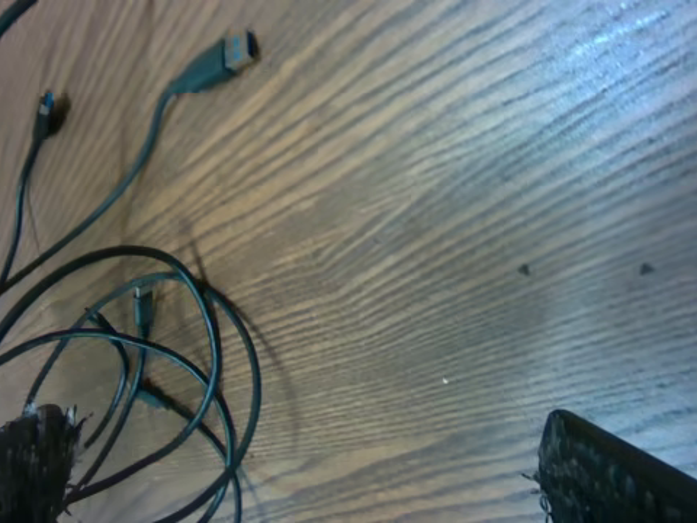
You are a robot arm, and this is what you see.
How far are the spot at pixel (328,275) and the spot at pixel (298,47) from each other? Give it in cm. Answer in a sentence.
The distance separating the spot at pixel (328,275) and the spot at pixel (298,47) is roughly 9.4 centimetres.

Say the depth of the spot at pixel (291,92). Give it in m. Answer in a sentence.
In this image, the depth of the spot at pixel (291,92) is roughly 0.191 metres.

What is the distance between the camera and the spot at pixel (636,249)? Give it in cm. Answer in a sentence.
Relative to the camera, the spot at pixel (636,249) sits at a depth of 14.2 centimetres.

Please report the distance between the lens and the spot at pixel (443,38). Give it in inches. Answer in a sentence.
Along the camera's viewing axis, the spot at pixel (443,38) is 6.1 inches out.

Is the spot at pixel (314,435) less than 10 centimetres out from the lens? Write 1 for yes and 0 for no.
0

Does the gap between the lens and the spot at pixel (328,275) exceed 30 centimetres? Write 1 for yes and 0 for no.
0

